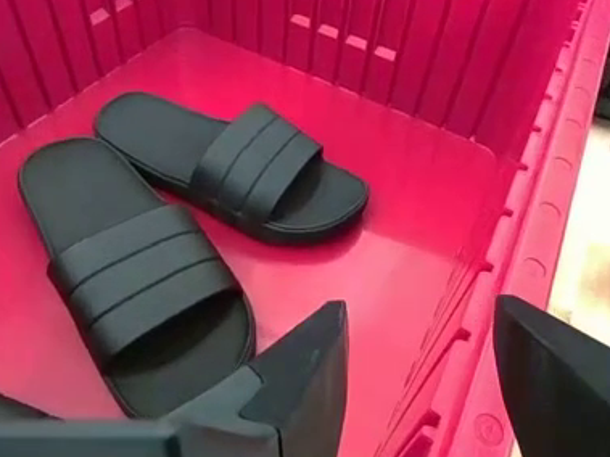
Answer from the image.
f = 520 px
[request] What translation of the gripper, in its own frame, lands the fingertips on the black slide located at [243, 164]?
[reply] 11.4 centimetres to the left / 3.2 centimetres down / 29.5 centimetres forward
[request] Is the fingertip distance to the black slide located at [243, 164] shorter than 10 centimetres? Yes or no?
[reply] no
